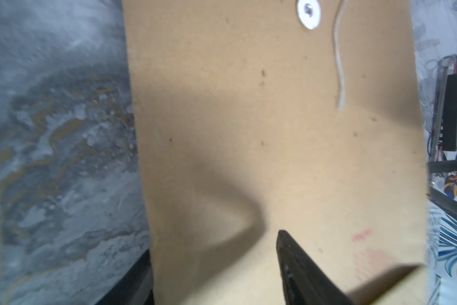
Question: Quick one: fingertip distance to the white round button @ <313, 18>? A rough figure will do. Say it as you would aloud.
Answer: Sixteen centimetres

